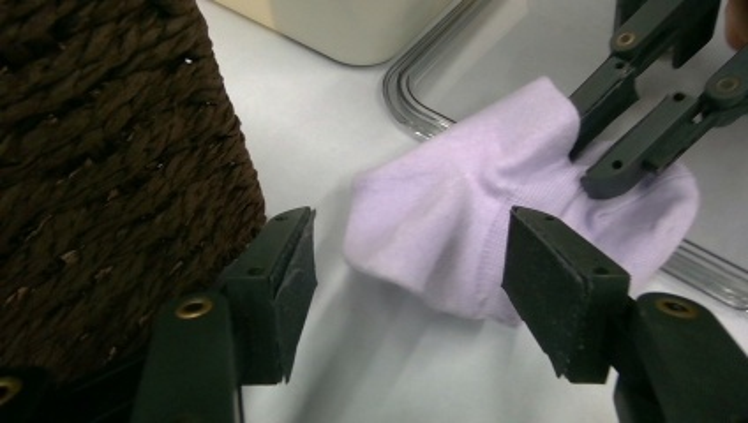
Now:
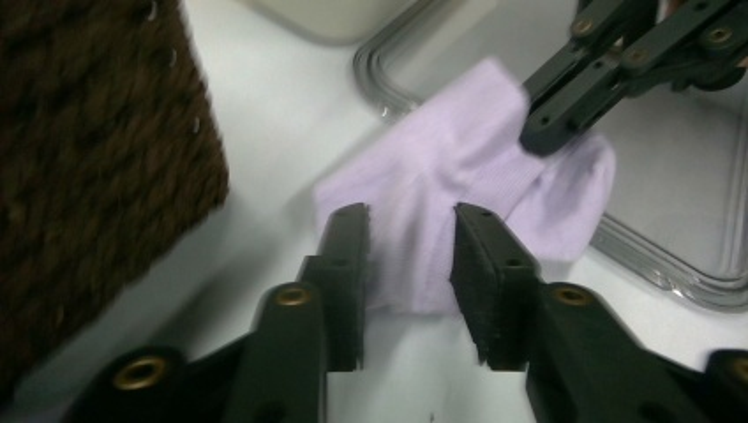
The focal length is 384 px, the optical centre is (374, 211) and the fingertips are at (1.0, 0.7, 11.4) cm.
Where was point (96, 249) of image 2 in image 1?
[143, 284]
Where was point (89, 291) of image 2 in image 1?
[137, 326]
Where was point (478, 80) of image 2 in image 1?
[530, 94]
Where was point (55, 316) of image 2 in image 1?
[108, 351]
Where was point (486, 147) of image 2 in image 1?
[533, 157]
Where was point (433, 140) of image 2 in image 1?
[479, 147]
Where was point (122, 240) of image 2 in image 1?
[167, 273]
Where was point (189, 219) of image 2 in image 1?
[229, 249]
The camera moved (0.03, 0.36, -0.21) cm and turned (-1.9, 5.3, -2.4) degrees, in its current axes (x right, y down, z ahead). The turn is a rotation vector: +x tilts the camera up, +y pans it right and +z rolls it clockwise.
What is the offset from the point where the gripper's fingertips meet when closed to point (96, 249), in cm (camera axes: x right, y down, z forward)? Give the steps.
In image 1: (143, 284)
Lens distortion: small
Without the rotation = (143, 284) rotated by (1.9, -5.3, 2.4) degrees = (90, 264)
Disparity in y = 264 - 249 = 15 px
Pixels from centre = 264 - 211 = 53 px
Depth = (focal length × move down - pixels from centre × move ahead) / disparity = (384 × 0.36 - 53 × (-0.21)) / 15 = (138.24 - (-11.13)) / 15 = 149.37 / 15 = 10.0 cm
Right of the camera = (x - centre x) × depth / focal length = (96 - 374) × 10.0 / 384 = -7.2 cm
Down from the camera = (y - centre y) × depth / focal length = (249 - 211) × 10.0 / 384 = 1.0 cm
Offset = (right, down, depth) - fingertips = (-7.2, 1.0, 10.0) - (1.0, 0.7, 11.4) = (-8.2, 0.3, -1.4) cm
Between the fingers? no
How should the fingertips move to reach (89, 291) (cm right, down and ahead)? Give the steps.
In image 1: (137, 326)
Lens distortion: small
Without the rotation = (137, 326) rotated by (1.9, -5.3, 2.4) degrees = (83, 308)
Disparity in y = 308 - 291 = 17 px
Pixels from centre = 308 - 211 = 97 px
Depth = (focal length × move down - pixels from centre × move ahead) / disparity = (384 × 0.36 - 97 × (-0.21)) / 17 = (138.24 - (-20.37)) / 17 = 158.61 / 17 = 9.3 cm
Right of the camera = (x - centre x) × depth / focal length = (89 - 374) × 9.3 / 384 = -6.9 cm
Down from the camera = (y - centre y) × depth / focal length = (291 - 211) × 9.3 / 384 = 1.9 cm
Offset = (right, down, depth) - fingertips = (-6.9, 1.9, 9.3) - (1.0, 0.7, 11.4) = (-7.9, 1.2, -2.1) cm
Between the fingers? no
